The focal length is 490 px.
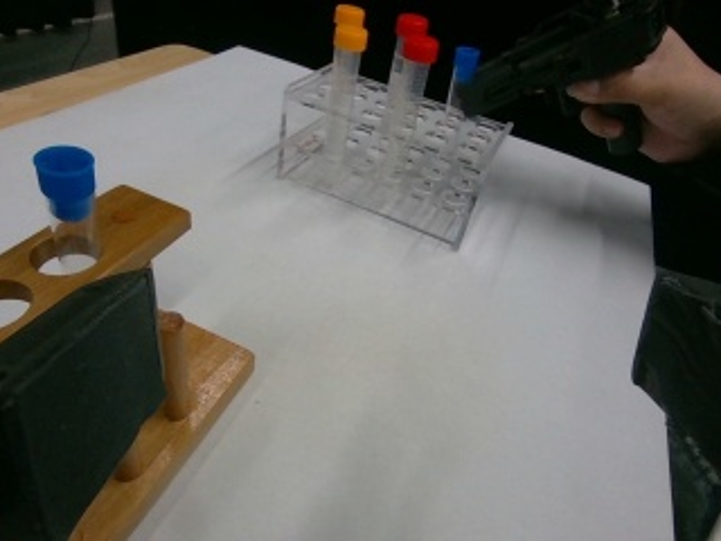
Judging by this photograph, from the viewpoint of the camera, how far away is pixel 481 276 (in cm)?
34.0

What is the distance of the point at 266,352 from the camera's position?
0.844 feet

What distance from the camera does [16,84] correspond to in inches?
67.79

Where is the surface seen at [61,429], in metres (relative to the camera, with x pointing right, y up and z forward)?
(-0.038, -0.020, 0.061)

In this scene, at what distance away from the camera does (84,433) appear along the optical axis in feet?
0.215

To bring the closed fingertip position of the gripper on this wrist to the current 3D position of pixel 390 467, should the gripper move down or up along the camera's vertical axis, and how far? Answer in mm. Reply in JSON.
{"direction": "down", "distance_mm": 81}

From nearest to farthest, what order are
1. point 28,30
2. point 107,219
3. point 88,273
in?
point 88,273 → point 107,219 → point 28,30

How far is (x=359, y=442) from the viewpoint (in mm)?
227

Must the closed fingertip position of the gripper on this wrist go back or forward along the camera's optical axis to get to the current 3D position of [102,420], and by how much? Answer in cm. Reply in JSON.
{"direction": "back", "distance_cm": 4.4}

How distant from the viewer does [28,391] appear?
0.181 ft

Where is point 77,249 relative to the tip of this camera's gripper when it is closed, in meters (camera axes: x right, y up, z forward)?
(-0.103, 0.015, 0.049)

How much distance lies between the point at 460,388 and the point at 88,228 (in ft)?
0.630

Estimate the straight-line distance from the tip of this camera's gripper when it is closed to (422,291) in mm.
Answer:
206

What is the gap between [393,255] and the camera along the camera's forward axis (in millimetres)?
341

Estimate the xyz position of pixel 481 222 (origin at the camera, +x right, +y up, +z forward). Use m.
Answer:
(0.096, 0.039, 0.393)

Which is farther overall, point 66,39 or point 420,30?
point 66,39

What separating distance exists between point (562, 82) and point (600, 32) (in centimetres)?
3.5

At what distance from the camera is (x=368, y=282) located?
0.314m

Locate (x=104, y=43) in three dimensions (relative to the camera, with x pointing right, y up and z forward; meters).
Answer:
(-1.130, 1.000, 2.126)

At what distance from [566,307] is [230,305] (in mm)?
218

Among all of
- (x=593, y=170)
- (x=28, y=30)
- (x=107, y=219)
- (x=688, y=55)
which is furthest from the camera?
(x=28, y=30)

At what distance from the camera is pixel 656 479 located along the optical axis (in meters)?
0.241

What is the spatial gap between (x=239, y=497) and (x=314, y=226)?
197mm

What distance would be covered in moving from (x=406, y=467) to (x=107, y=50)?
239.7 centimetres

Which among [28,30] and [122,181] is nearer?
[122,181]

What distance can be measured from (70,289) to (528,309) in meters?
0.263

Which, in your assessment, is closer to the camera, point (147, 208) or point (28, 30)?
point (147, 208)
